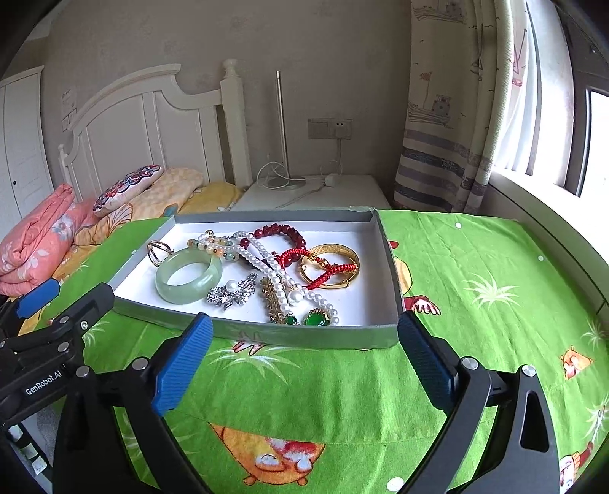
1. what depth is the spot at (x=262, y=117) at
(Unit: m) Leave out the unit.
0.849
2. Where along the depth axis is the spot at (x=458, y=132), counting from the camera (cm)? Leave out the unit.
49.6
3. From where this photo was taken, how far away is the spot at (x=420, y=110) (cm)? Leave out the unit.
53.4
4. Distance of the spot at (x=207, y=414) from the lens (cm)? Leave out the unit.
12.0
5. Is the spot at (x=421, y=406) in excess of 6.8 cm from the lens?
yep
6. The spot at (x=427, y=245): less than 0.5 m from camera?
yep
